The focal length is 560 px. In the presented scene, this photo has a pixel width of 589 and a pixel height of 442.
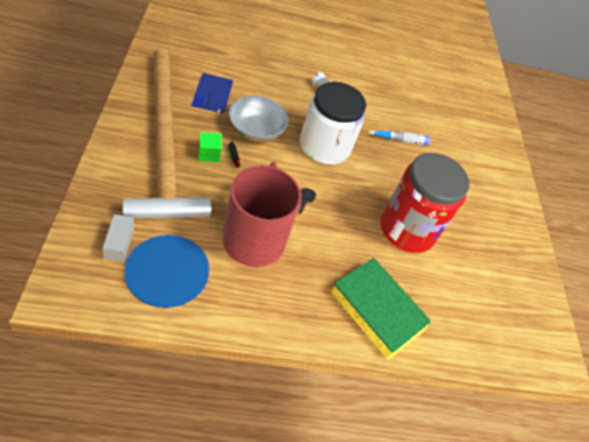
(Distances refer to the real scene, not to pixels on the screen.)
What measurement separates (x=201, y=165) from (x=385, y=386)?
0.867m

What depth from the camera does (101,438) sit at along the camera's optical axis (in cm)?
125.0

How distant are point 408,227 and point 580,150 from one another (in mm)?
1728

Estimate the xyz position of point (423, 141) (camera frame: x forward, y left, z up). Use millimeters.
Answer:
(936, -220, 136)

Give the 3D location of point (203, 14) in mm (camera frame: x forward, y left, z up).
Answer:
(1040, 171, 390)

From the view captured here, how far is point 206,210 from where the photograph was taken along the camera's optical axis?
0.759 m

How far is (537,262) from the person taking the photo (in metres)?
0.848

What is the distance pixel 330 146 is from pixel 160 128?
0.253 metres

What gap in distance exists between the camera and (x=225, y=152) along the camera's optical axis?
33.56 inches

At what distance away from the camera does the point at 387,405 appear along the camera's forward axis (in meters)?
1.408

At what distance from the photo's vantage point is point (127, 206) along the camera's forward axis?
733 mm

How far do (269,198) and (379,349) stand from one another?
0.244m

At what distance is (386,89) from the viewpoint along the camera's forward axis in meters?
1.020

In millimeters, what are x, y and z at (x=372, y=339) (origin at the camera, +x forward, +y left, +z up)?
(712, -99, -148)

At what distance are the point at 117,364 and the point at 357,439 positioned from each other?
585 millimetres

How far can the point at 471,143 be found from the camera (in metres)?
0.978

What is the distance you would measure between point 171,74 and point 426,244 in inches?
19.69

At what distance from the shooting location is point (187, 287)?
2.321 feet
